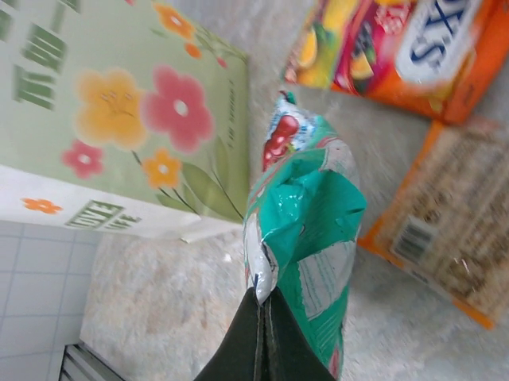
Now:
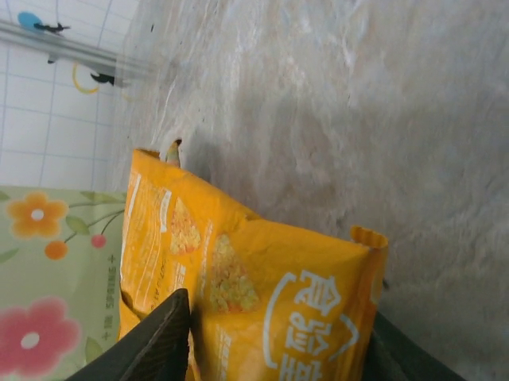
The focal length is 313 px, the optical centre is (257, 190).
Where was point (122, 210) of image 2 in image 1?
[231, 53]
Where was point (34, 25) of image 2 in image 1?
out of view
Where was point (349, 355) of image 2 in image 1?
on the gripper
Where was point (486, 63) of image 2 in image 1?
out of view
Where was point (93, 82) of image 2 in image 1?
hidden
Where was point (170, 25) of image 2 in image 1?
out of view
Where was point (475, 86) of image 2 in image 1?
out of view
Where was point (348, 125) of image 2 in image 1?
out of view
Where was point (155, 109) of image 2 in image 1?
out of view
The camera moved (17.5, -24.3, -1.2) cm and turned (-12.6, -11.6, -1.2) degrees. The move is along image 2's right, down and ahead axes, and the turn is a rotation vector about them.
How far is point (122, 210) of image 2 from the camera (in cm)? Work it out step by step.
Match in image 1: (231, 53)
Lens distortion: small
With the camera's turn undone = (231, 53) rotated by (12.6, 11.6, 1.2) degrees = (300, -40)
Shift in y = -40 - 210 = -250 px
Pixels from centre = -40 - 190 = -230 px
Depth = (focal length · move down - pixels from centre · move ahead) / shift = (313 · (-24.3) - (-230) · (-1.2)) / (-250) = (-7605.9 - 276) / (-250) = -7881.9 / (-250) = 31.5 cm
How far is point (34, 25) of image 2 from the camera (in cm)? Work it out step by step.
Match in image 1: out of view, so can't triangulate
Depth ≈ 63.2 cm
